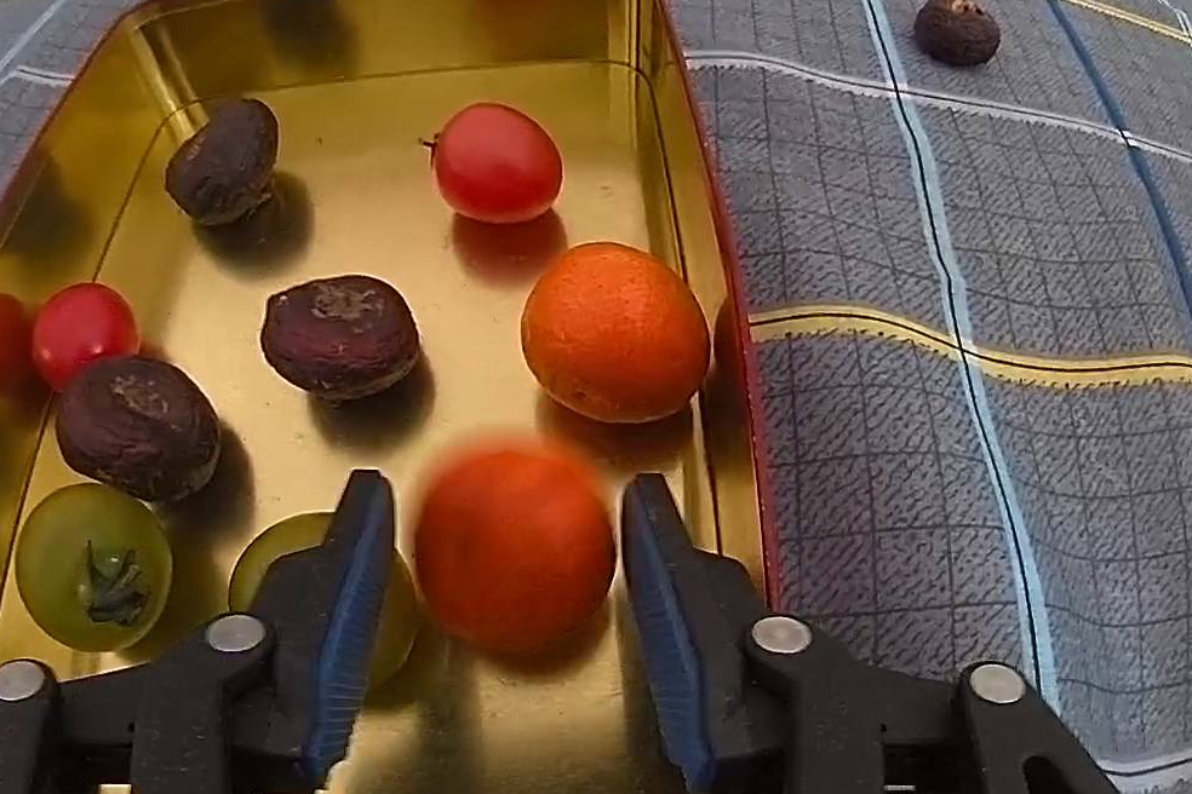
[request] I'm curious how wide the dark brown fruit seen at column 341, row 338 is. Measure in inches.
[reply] Around 1.4 inches.
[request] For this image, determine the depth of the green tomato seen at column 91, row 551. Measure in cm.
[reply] Around 12.6 centimeters.
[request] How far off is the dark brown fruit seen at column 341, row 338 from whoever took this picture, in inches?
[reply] Around 6.2 inches.
